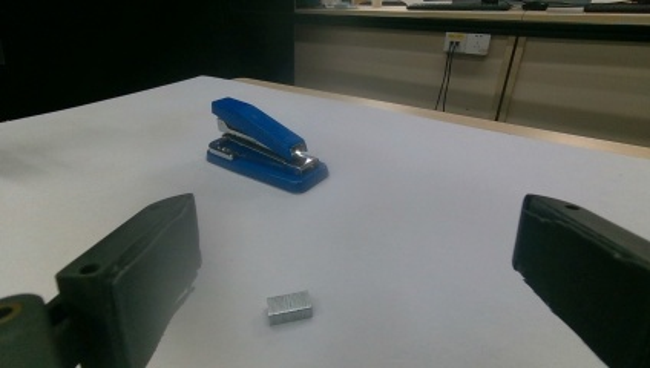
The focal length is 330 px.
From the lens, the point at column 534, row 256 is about eight centimetres away.
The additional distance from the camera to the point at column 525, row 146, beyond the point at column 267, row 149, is five centimetres.
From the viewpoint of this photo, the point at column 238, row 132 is thirty-four centimetres away.
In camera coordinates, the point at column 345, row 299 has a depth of nineteen centimetres.
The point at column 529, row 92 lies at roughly one hundred thirty-three centimetres from the camera.
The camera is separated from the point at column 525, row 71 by one hundred thirty centimetres.
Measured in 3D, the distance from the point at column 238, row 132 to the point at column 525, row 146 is thirty-one centimetres.
